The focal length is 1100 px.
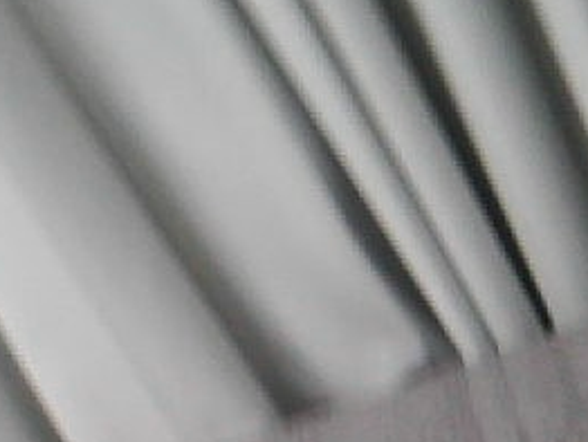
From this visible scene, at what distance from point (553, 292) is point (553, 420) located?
13.8 centimetres

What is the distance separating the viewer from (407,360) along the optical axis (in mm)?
697

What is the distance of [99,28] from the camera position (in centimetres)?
65.2

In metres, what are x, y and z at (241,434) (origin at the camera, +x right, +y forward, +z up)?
(-0.033, 0.674, -0.132)

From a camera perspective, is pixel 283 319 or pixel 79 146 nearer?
pixel 79 146

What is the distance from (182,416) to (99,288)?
9.5 centimetres

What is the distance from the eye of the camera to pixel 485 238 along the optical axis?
2.136 ft

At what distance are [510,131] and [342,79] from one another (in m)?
0.101

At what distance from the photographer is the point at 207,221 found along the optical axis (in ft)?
2.252

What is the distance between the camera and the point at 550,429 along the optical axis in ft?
1.758

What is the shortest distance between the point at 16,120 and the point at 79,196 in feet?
0.185

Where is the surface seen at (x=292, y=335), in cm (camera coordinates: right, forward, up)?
(-0.1, 70.4, -7.4)

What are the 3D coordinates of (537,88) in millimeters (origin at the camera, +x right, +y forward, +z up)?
(139, 643, 76)

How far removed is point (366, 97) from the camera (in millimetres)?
634

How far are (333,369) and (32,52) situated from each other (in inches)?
10.69

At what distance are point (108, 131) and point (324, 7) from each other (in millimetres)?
153

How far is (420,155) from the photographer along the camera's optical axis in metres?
0.636

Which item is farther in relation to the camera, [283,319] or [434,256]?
[283,319]

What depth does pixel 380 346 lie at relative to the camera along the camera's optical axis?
0.698 metres

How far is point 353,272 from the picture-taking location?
68.5 cm
